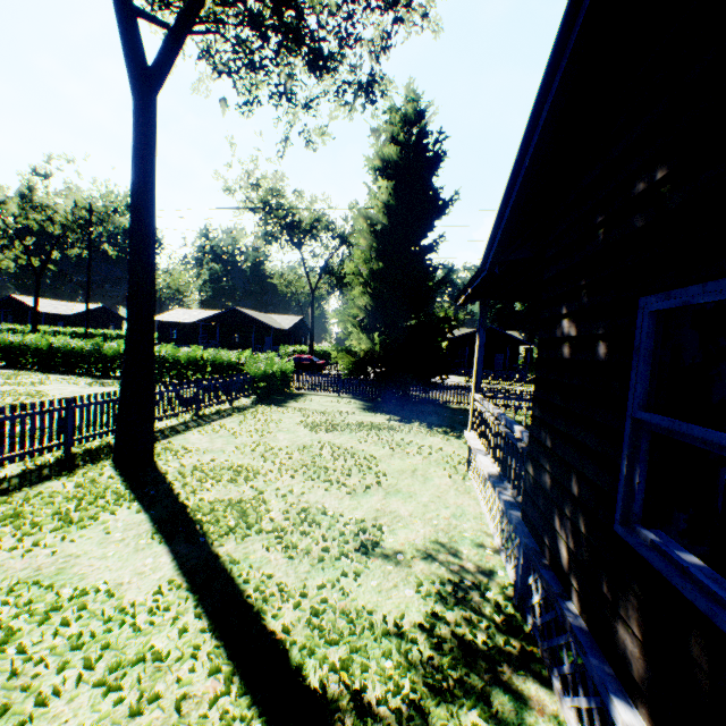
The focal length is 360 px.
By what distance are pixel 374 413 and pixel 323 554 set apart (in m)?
11.1

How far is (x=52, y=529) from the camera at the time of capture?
212 inches

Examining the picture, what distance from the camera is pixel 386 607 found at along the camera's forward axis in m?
4.34

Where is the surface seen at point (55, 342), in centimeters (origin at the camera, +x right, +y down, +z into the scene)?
(-1932, -132, 2277)

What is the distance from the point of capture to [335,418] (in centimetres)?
1499

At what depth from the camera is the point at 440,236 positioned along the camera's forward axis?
1806 cm

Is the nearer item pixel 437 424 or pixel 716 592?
pixel 716 592

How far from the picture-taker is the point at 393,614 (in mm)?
4230

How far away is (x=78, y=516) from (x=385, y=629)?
5.17 meters

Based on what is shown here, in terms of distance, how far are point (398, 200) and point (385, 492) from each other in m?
15.2

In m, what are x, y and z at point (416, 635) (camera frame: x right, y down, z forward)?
(0.58, 2.91, 3.88)

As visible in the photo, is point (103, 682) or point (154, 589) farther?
point (154, 589)

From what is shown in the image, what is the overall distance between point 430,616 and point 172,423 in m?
10.7

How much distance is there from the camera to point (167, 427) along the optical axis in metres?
11.7

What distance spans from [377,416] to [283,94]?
12222mm

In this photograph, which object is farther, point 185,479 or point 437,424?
point 437,424

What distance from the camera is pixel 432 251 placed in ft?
62.8

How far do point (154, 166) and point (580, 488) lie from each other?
10011 mm

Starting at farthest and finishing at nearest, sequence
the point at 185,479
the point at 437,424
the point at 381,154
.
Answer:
the point at 381,154, the point at 437,424, the point at 185,479

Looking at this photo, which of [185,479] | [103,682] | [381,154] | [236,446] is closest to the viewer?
[103,682]

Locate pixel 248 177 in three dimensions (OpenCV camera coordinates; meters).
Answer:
(-11.09, -18.04, 35.31)

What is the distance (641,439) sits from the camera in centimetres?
237

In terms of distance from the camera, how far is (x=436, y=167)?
1852cm
